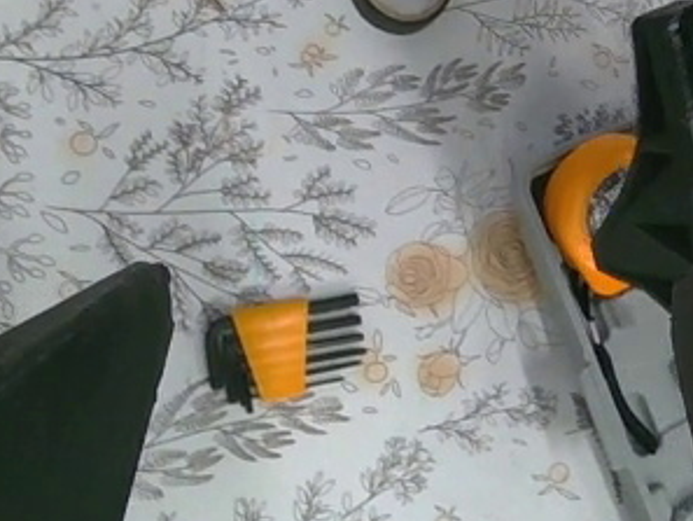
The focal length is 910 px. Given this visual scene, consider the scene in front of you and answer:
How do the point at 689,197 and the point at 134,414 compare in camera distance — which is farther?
the point at 689,197

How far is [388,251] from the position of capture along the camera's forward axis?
0.367 m

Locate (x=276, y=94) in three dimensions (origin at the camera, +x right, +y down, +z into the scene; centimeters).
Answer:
(-2.8, -6.7, 36.3)

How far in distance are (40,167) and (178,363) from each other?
8.8 cm

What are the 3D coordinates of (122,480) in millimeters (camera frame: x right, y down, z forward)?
(-31, 30, 135)

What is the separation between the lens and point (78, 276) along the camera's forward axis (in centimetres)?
34.3

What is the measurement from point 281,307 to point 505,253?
0.096 metres

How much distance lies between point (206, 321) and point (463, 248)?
0.348 ft

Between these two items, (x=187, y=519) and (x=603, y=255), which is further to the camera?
(x=187, y=519)

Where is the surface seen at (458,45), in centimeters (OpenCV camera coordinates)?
(4.8, -9.2, 38.0)

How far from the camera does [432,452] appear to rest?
1.195ft

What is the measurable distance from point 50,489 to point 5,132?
0.259 metres

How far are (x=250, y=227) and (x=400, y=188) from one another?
0.062 meters

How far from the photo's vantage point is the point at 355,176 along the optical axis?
1.203 ft

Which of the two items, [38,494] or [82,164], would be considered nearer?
[38,494]

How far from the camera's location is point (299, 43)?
366 millimetres

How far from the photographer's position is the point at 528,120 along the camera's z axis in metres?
0.384

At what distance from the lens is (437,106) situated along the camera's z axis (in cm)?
37.6

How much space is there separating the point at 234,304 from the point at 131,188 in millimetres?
58

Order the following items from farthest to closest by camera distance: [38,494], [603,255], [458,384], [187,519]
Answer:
[458,384], [187,519], [603,255], [38,494]

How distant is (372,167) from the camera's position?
368 mm

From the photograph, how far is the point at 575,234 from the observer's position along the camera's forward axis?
351mm

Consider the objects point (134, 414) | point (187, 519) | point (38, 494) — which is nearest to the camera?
point (38, 494)
